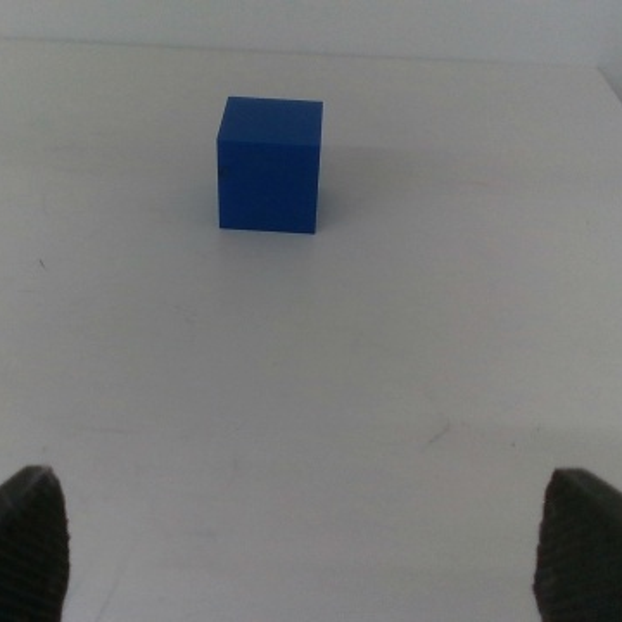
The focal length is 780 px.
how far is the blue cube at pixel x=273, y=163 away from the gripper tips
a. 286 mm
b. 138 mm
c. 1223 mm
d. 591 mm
a
